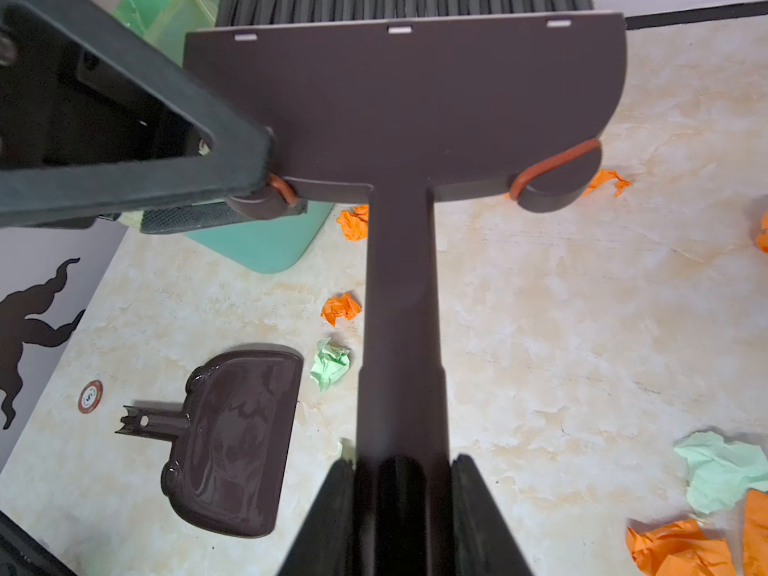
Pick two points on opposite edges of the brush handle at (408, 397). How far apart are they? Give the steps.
Real size ≈ 2.1 cm
Edges: (358, 400), (445, 396)
Size in pixels = √((445 - 358)² + (400 - 396)²) = 87 px
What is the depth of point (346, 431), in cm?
38.4
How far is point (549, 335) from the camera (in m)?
0.351
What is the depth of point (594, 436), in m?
0.309
